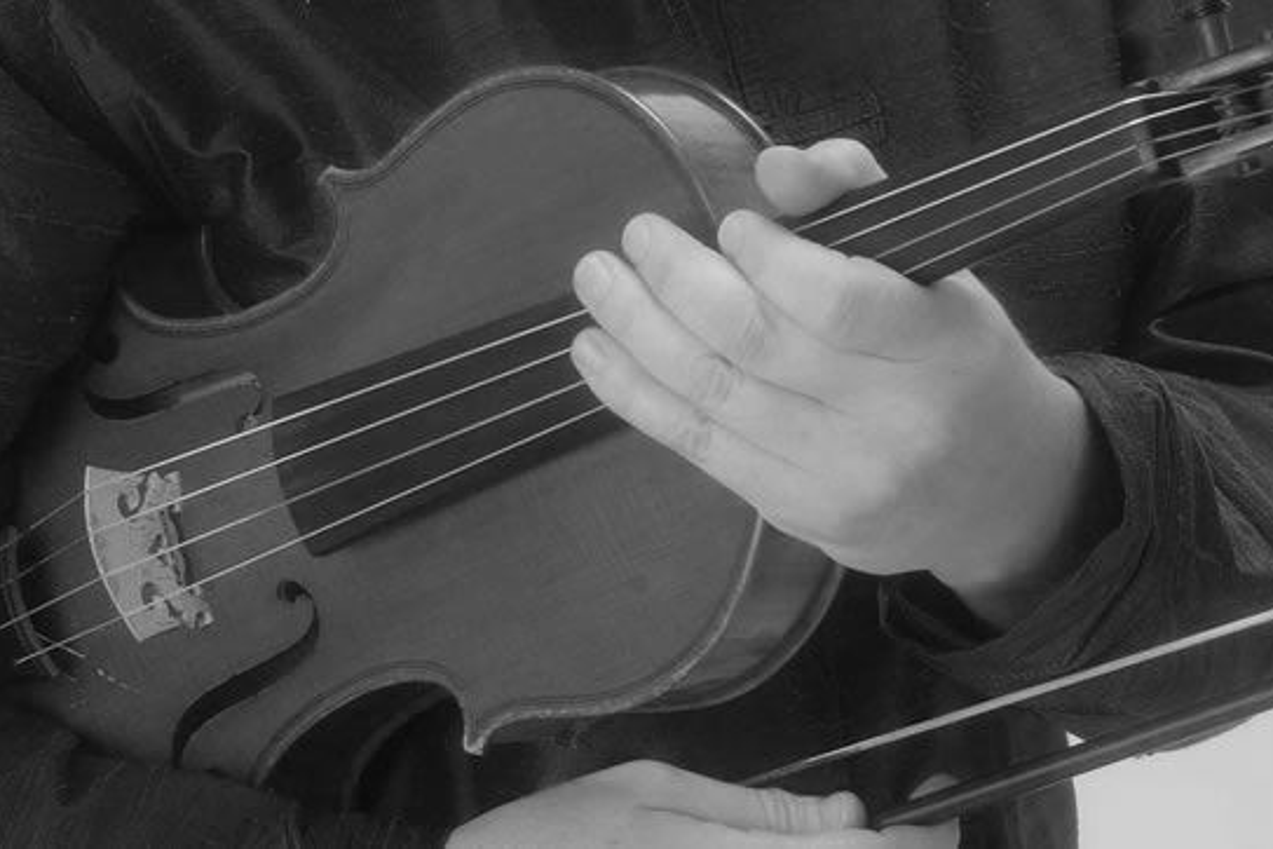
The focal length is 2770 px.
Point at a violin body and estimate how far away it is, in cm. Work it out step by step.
Position in the image: (369, 430)
Edges: (17, 690), (756, 205)
Apparent size = sqrt((756 - 17)**2 + (690 - 205)**2) = 884 px
True size ~ 22.1 cm
Distance = focal length * true size / apparent size = 2770 * 22.1 / 884 = 69.3 cm
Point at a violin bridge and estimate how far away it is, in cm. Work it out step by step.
Position in the image: (144, 549)
Edges: (116, 472), (169, 629)
Apparent size = sqrt((169 - 116)**2 + (629 - 472)**2) = 166 px
True size ~ 4.4 cm
Distance = focal length * true size / apparent size = 2770 * 4.4 / 166 = 73.4 cm
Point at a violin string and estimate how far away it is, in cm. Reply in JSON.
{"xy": [488, 420], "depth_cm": 66.9}
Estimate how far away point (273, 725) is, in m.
0.718
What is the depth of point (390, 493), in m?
0.689
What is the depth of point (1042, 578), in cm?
64.8
